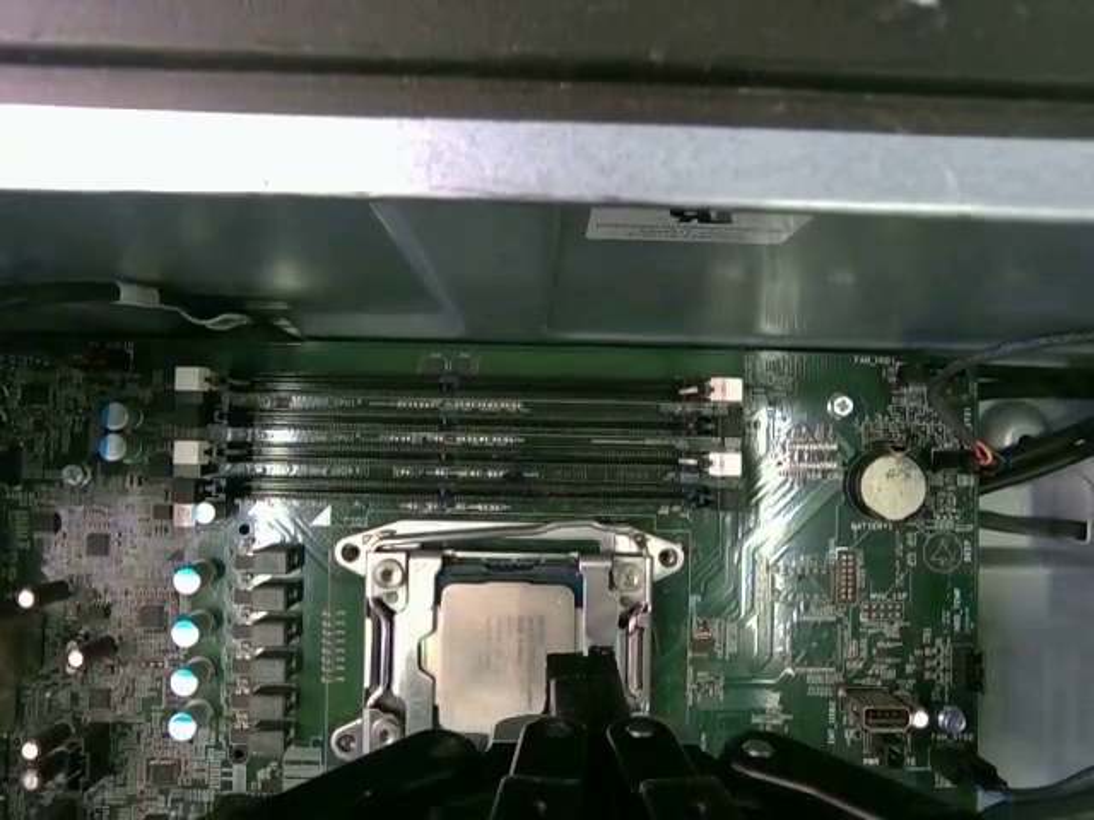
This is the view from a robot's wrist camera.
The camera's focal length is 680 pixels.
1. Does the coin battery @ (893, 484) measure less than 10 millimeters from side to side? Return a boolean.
false
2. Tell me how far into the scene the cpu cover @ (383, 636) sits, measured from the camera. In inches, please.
7.7 inches
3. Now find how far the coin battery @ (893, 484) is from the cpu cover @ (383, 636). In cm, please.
15.5 centimeters
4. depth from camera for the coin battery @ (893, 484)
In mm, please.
199 millimeters
